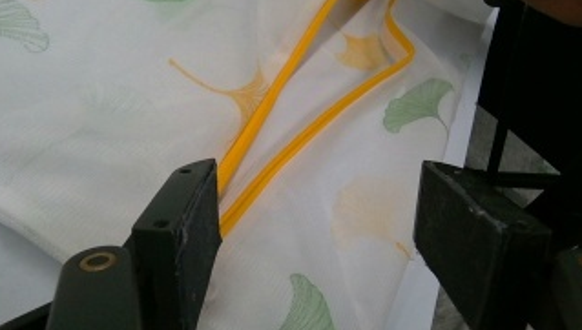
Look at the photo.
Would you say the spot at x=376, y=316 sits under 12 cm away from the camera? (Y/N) N
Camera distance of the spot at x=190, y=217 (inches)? That's 3.2 in.
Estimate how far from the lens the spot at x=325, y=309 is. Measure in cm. The depth is 15.6 cm.
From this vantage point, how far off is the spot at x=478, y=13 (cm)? That's 37.0 cm.
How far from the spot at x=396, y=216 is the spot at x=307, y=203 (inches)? Straight line: 2.0 in.
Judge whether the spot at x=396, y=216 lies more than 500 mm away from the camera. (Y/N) N
